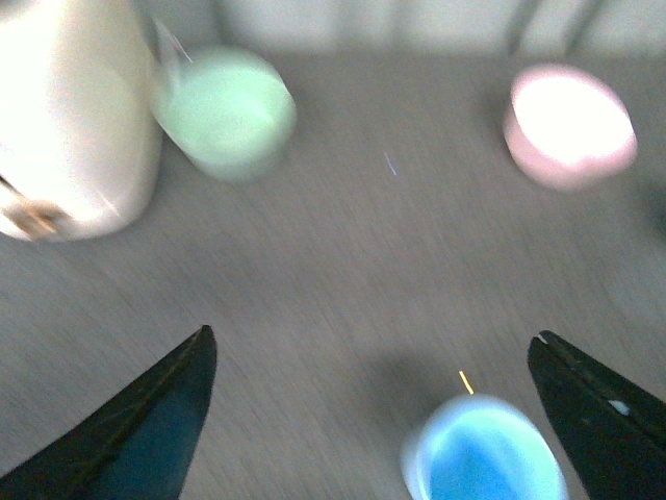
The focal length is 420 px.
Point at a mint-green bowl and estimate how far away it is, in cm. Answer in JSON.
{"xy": [225, 106], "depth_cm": 41.5}
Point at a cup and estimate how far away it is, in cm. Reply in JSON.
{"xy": [477, 450], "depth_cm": 27.8}
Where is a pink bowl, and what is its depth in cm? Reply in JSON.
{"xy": [569, 135], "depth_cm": 42.4}
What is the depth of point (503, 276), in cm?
36.9
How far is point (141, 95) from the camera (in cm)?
33.9
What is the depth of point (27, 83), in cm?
22.7
